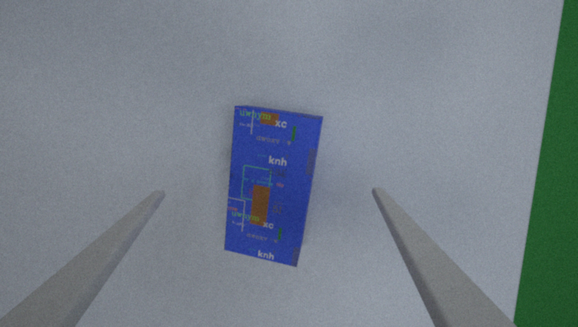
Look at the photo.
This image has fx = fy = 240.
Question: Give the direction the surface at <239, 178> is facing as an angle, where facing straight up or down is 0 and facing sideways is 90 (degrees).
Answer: 0

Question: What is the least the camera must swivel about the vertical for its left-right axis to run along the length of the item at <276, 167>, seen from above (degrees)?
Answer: 82

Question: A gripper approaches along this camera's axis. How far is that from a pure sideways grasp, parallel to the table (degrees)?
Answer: 73

